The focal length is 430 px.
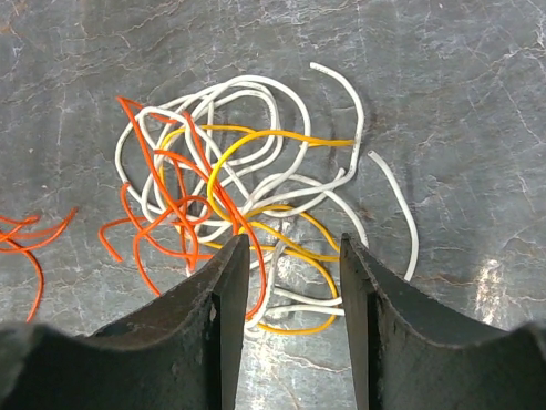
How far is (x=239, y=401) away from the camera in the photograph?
0.216 metres

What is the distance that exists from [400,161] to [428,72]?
42 mm

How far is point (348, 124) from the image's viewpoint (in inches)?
7.92

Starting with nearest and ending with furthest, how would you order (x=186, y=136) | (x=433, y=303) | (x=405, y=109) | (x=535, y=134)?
1. (x=433, y=303)
2. (x=535, y=134)
3. (x=405, y=109)
4. (x=186, y=136)

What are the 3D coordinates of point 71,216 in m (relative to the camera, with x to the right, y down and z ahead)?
(-0.118, 0.007, 0.262)

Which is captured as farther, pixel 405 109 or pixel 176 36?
pixel 176 36

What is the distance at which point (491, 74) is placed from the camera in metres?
0.178

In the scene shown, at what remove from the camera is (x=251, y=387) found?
0.214 m

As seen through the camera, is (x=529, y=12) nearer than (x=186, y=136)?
Yes

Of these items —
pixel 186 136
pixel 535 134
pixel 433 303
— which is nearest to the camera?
pixel 433 303

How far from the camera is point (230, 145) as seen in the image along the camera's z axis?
224mm

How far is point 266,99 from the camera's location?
0.211m

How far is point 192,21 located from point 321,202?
0.124 metres

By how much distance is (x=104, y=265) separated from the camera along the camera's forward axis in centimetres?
25.1

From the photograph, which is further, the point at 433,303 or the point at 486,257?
the point at 486,257

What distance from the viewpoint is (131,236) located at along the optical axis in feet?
0.804

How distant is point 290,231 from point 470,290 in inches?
3.32

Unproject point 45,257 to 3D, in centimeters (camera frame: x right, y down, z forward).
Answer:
(-13.6, 3.1, 26.8)

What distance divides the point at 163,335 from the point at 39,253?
0.233m

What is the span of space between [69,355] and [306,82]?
18.8cm

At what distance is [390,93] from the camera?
194 millimetres

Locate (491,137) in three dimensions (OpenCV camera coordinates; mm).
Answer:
(93, -29, 178)

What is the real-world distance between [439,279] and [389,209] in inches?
1.45
